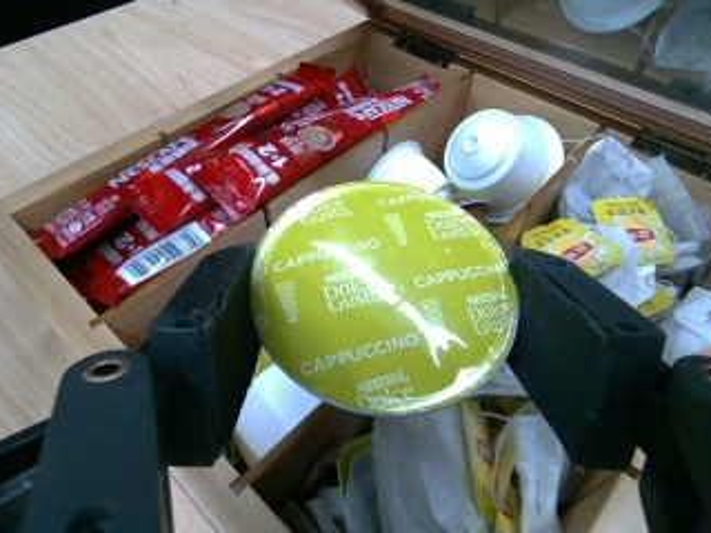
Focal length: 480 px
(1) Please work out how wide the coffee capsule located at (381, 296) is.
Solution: ~4.7 cm.
